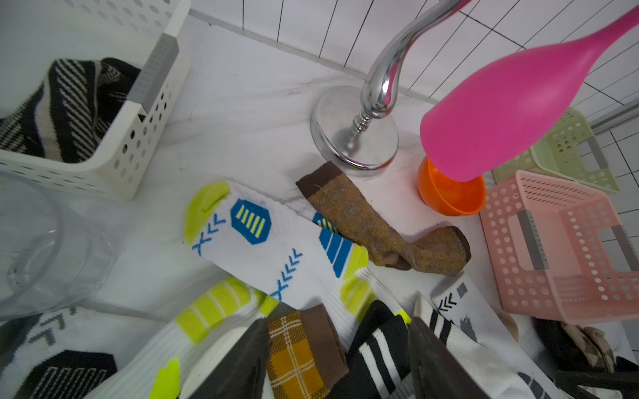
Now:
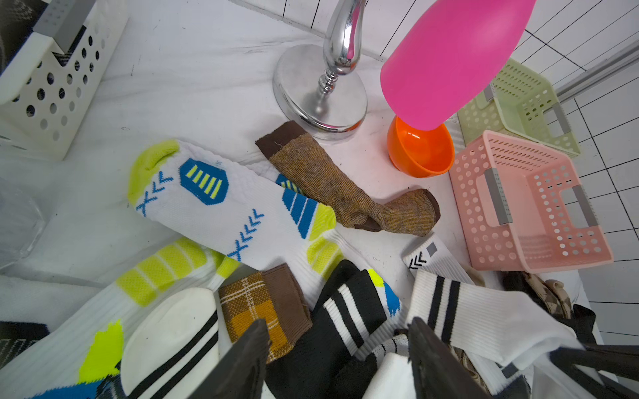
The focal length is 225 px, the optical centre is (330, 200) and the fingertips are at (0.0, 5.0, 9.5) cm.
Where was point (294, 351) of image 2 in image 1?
[330, 396]
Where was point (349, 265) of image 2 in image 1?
[382, 308]
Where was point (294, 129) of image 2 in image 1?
[331, 170]
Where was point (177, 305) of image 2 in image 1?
[226, 344]
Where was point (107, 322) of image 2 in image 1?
[168, 360]
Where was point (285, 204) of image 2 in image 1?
[321, 243]
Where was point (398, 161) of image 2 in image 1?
[428, 198]
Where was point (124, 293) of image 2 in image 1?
[182, 331]
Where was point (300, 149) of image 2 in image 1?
[337, 191]
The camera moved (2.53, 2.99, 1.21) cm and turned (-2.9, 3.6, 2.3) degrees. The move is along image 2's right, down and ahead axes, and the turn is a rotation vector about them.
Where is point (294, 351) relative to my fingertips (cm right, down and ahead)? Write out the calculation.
In image 1: (330, 396)
Lens distortion: small
With the camera's turn undone = (330, 396) rotated by (2.9, -3.6, -2.3) degrees = (323, 377)
Disparity in x = 323 − 294 = 29 px
Pixels from centre = 323 − 330 = -7 px
Depth = (focal length × move right − pixels from centre × move ahead) / disparity = (225 × 2.53 − (-7) × 1.21) / 29 = (569.25 − (-8.47)) / 29 = 577.72 / 29 = 19.9 cm
Right of the camera ≈ -3.2 cm
Down from the camera ≈ 12.6 cm
From the fingertips = (right, down, depth) − fingertips = (-3.2, 12.6, 19.9) − (0.0, 5.0, 9.5) = (-3.2, 7.6, 10.4) cm
Between the fingers? no
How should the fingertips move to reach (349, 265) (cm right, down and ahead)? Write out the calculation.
In image 1: (382, 308)
Lens distortion: small, but non-square pixels can throw off triangulation
Estimated depth ≈ 25.1 cm
Right of the camera ≈ 2.2 cm
Down from the camera ≈ 6.9 cm
From the fingertips = (right, down, depth) − fingertips = (2.2, 6.9, 25.1) − (0.0, 5.0, 9.5) = (2.2, 1.9, 15.6) cm
Between the fingers? no
